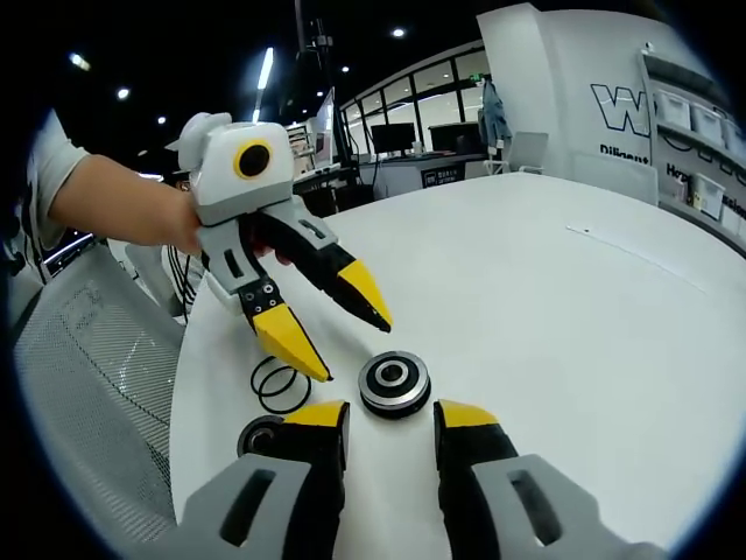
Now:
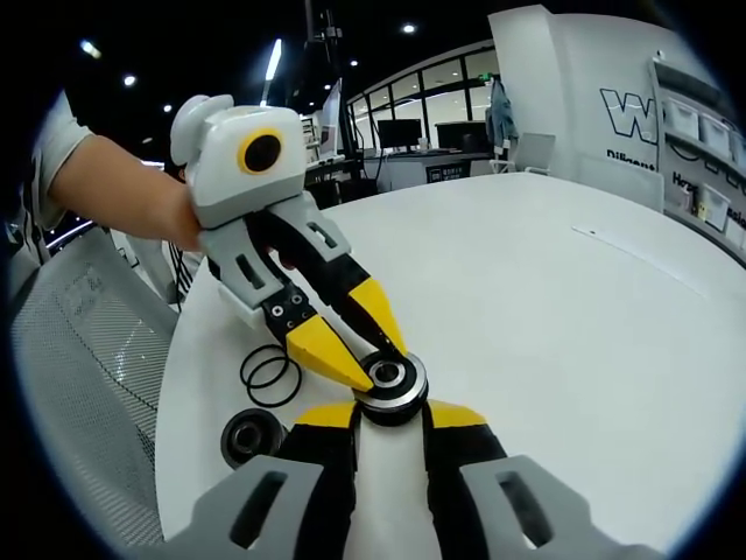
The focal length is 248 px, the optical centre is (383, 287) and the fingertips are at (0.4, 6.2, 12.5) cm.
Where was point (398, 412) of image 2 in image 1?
[402, 410]
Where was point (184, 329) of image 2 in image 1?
[192, 339]
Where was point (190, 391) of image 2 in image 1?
[201, 401]
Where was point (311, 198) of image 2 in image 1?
[301, 200]
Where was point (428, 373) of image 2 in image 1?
[428, 371]
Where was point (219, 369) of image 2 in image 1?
[229, 378]
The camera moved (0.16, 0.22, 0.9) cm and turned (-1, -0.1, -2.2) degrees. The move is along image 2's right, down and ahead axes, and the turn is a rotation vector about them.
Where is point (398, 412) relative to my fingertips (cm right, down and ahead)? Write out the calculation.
Match in image 1: (402, 410)
Lens distortion: small
Without the rotation = (402, 410) rotated by (1, 0.1, 2.2) degrees = (398, 405)
Shift in y = 405 - 412 = -7 px, too small to triangulate
Depth by eye ≈ 11.3 cm
Right of the camera ≈ 0.7 cm
Down from the camera ≈ 6.3 cm
Offset = (right, down, depth) - fingertips = (0.7, 6.3, 11.3) - (0.4, 6.2, 12.5) = (0.3, 0.1, -1.2) cm
Between the fingers? yes
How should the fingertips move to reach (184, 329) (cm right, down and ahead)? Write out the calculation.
Match in image 1: (192, 339)
Lens distortion: too large to triangulate
Depth by eye ≈ 22.2 cm
Right of the camera ≈ -23.8 cm
Down from the camera ≈ 5.0 cm
Offset = (right, down, depth) - fingertips = (-23.8, 5.0, 22.2) - (0.4, 6.2, 12.5) = (-24.2, -1.2, 9.7) cm
Between the fingers? no
